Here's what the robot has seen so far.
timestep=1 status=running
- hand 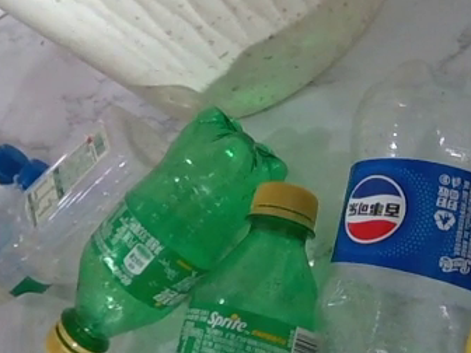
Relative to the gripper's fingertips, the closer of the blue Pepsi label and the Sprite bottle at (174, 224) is the blue Pepsi label.
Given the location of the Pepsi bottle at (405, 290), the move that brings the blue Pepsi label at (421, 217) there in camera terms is 8 mm to the left, 24 mm down and 7 mm back.
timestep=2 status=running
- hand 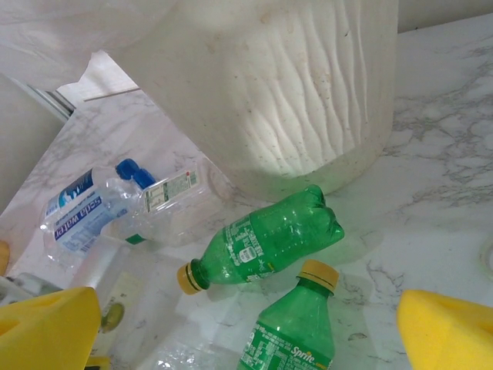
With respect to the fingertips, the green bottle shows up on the right side of the frame.
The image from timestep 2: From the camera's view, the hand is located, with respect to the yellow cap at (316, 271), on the left.
